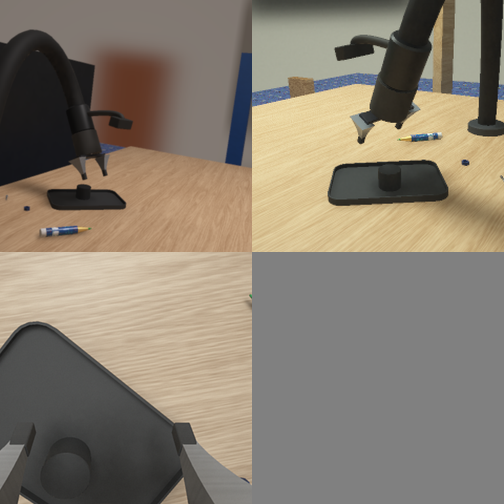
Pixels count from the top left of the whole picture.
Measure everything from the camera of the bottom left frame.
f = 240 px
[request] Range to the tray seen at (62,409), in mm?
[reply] Approx. 202 millimeters
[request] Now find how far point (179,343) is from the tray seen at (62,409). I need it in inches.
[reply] Approx. 4.6 inches
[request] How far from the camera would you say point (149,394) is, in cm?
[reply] Approx. 21.4 centimeters
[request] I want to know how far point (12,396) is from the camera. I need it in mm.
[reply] Approx. 195 millimeters
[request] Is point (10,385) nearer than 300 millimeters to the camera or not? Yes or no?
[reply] Yes
